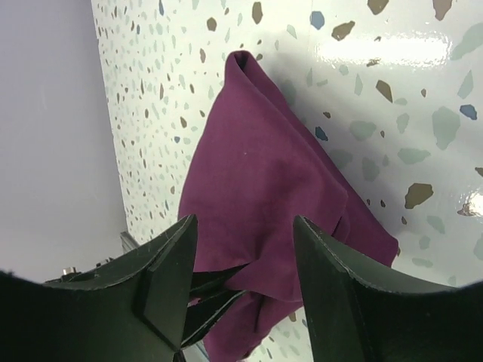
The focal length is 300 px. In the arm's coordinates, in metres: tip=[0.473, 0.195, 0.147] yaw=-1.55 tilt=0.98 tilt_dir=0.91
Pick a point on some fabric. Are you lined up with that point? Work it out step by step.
Fabric: pixel (260, 173)
Going straight down, the gripper lands at: (331, 188)
Offset right in the picture ≈ -0.057 m
Offset up in the picture ≈ 0.000 m
Picture right, in the arm's axes = (cos(yaw), sin(yaw)) = (cos(-1.55), sin(-1.55)) = (0.021, -1.000)
Picture up, in the arm's axes = (-sin(yaw), cos(yaw)) = (1.000, 0.021)
Move = offset right × picture right + offset up × picture up = -0.057 × (0.021, -1.000) + 0.000 × (1.000, 0.021) = (-0.001, 0.057) m
New position = tip + move = (0.473, 0.195) + (-0.001, 0.057) = (0.472, 0.252) m
Length of the move = √((-0.001)² + 0.057²) = 0.057 m
Lined up (within 0.02 m)? 0.057 ≥ 0.02, so no
